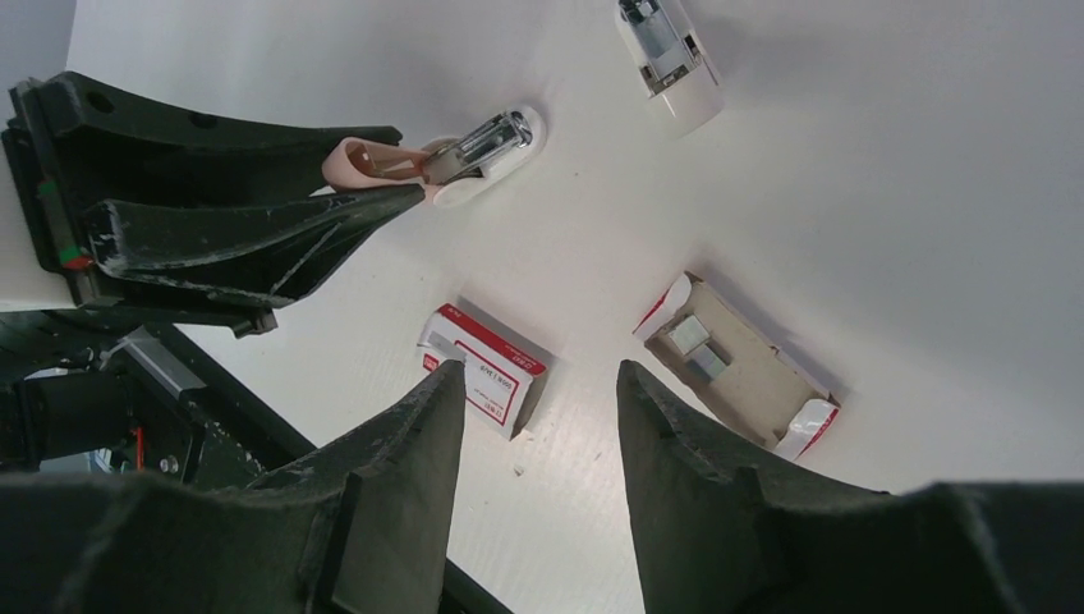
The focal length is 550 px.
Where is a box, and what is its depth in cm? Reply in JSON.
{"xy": [758, 390], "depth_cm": 22.2}
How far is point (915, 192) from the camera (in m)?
0.196
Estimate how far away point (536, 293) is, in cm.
27.4
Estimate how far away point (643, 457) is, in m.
0.109
